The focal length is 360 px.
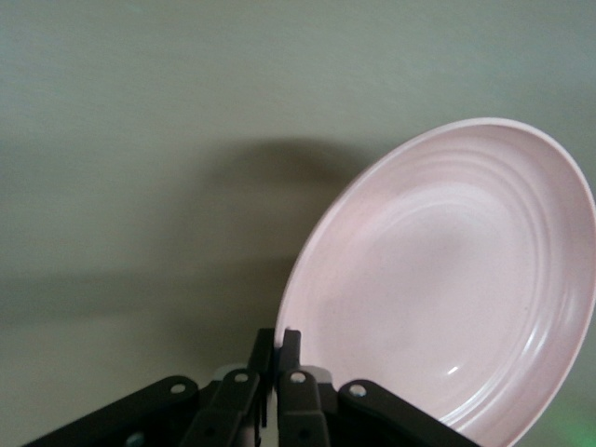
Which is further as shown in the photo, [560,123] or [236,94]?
[560,123]

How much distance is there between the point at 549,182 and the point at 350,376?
0.478ft

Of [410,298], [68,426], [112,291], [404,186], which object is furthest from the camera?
[112,291]

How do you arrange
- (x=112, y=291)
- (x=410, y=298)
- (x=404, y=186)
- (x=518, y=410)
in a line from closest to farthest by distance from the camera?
(x=404, y=186) → (x=410, y=298) → (x=518, y=410) → (x=112, y=291)

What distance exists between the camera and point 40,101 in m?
0.20

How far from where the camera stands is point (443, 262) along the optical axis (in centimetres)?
19.5

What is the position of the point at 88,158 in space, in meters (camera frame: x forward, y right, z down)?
(0.218, -0.129, -0.042)

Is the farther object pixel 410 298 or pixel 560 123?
pixel 560 123

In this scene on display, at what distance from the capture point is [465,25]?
25.9cm

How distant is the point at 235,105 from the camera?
23.3cm

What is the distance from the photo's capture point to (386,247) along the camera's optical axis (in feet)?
0.59

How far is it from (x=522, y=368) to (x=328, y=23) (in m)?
0.25

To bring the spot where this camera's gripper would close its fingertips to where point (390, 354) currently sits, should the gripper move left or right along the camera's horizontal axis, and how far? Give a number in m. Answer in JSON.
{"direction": "right", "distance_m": 0.060}

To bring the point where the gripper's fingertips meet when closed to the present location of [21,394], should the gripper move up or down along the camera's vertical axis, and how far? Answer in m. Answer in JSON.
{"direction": "down", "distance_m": 0.054}

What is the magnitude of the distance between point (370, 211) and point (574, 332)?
159mm

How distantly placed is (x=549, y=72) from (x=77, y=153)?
1.160 feet

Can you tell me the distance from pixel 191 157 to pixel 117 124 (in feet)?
0.15

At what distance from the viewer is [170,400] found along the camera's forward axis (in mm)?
105

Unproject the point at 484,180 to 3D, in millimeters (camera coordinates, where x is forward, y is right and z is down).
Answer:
(179, 92, -24)

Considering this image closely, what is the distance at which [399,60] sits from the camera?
0.832 ft

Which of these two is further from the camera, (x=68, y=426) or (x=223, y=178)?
(x=223, y=178)

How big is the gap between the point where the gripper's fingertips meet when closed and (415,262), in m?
0.09

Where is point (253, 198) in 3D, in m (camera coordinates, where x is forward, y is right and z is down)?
(0.254, -0.033, -0.020)

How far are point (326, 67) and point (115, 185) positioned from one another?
0.16m

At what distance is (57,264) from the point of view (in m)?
0.23

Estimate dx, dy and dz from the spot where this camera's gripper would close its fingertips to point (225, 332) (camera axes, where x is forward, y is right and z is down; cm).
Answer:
(11.3, -4.8, 1.9)

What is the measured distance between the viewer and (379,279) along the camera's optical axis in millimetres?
184
